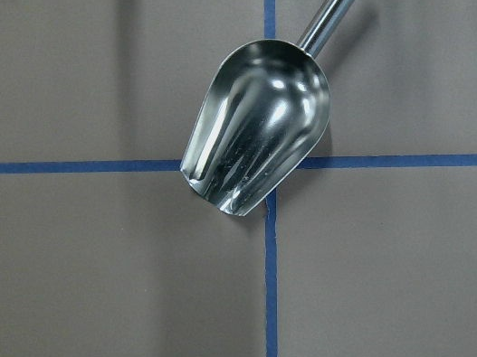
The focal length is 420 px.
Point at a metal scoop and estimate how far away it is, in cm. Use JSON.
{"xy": [264, 112], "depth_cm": 34.4}
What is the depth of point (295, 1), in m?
0.368
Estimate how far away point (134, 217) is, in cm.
37.4
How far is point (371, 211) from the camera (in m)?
0.362
